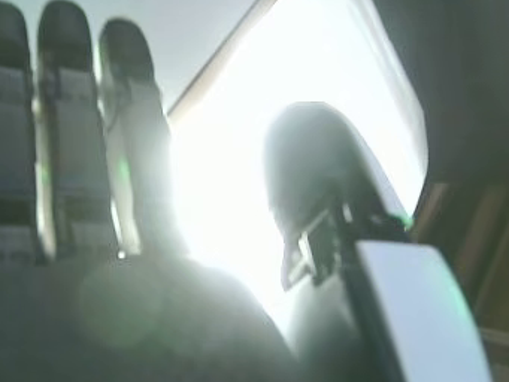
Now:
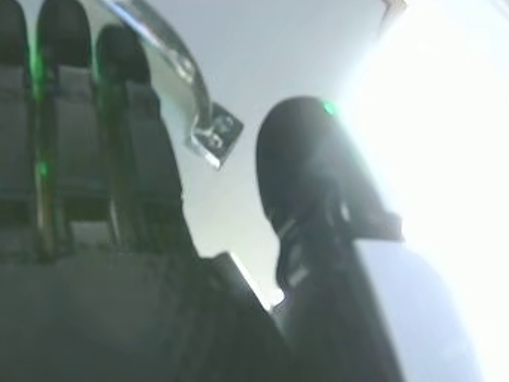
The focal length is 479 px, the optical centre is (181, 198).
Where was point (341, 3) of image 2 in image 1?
out of view
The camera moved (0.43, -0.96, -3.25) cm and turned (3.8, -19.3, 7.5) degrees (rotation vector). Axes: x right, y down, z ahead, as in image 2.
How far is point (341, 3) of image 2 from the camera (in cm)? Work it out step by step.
Same point in image 1: out of view, so can't triangulate
Depth ≈ 32.2 cm
